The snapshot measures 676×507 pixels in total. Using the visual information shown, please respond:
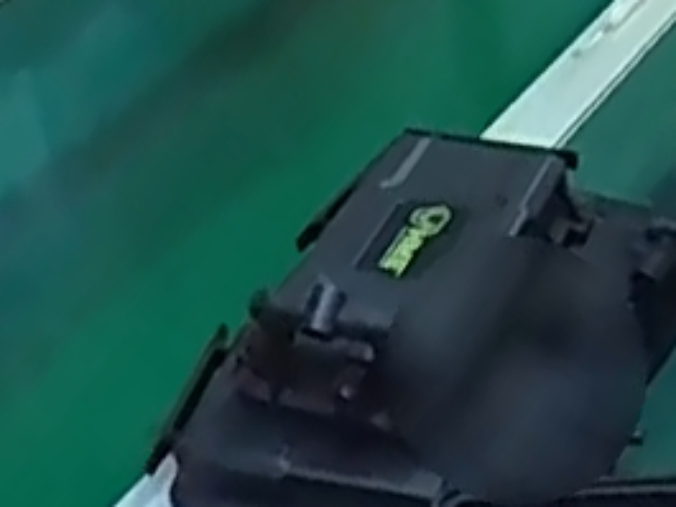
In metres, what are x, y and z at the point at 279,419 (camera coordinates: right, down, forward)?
(-0.024, 0.067, 0.612)

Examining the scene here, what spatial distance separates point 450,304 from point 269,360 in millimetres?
78

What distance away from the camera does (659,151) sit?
937 millimetres

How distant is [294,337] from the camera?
0.593m

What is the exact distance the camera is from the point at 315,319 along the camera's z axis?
577mm

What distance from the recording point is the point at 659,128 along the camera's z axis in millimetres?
938

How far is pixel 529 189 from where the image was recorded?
662mm

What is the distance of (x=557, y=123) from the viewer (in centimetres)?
90.1

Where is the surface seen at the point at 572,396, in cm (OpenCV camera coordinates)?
(9.5, 5.8, 62.1)

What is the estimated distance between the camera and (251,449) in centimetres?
61.3

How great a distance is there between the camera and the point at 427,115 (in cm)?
222.7

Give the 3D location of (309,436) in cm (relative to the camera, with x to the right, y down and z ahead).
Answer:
(-1.1, 7.3, 60.5)

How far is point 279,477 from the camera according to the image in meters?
0.602
